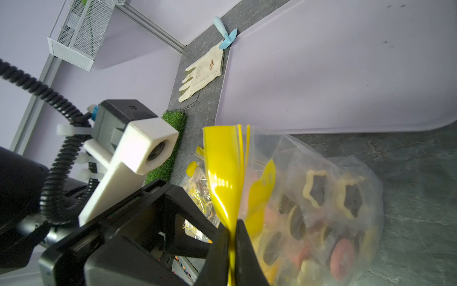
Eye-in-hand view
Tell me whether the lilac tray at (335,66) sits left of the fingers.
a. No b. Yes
a. No
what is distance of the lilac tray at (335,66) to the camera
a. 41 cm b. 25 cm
b. 25 cm
